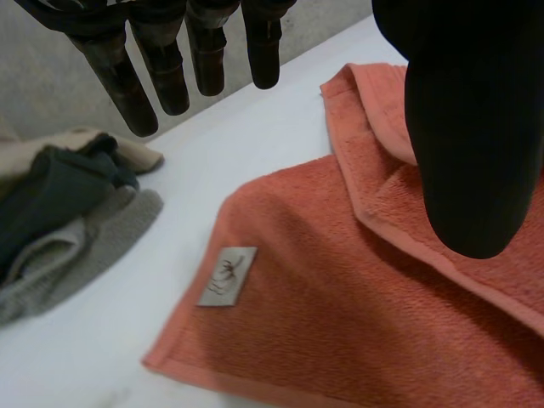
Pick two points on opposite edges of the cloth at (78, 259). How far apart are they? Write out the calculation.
Actual size: about 5.5 cm
Edges: (59, 230), (92, 279)
Size in pixels = sqrt((92 - 59)^2 + (279 - 230)^2) = 59 px
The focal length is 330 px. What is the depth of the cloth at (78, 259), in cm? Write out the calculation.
Depth = focal length * actual size / size in pixels = 330 * 5.5 / 59 = 30.8 cm
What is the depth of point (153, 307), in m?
0.260
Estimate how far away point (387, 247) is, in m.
0.204
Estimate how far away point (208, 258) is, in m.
0.266
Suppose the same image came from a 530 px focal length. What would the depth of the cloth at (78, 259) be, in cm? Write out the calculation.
Depth = focal length * actual size / size in pixels = 530 * 5.5 / 59 = 49.4 cm
